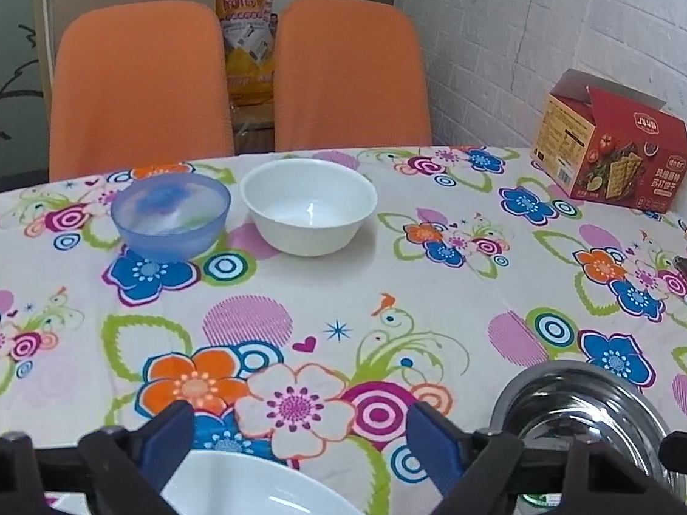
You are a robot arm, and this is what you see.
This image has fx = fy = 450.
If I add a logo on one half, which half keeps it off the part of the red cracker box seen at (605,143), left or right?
Left
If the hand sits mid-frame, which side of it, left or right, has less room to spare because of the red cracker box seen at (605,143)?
Right
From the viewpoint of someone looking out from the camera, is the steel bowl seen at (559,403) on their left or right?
Right
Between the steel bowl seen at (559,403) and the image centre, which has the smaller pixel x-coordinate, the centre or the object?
The centre
